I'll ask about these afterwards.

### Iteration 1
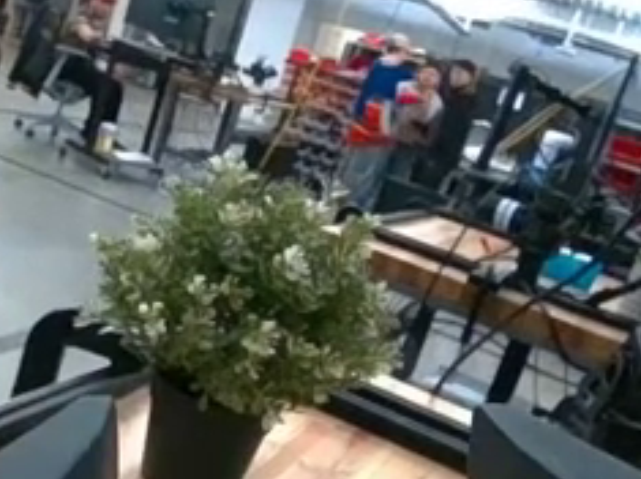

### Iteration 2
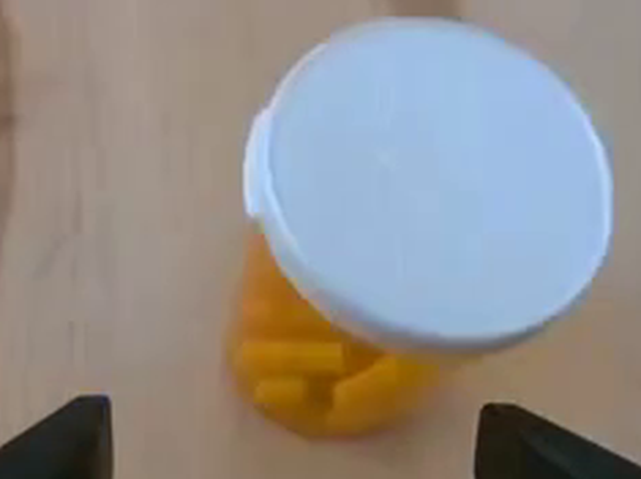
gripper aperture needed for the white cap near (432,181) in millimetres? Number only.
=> 47
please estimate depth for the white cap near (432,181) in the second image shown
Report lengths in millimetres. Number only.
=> 118
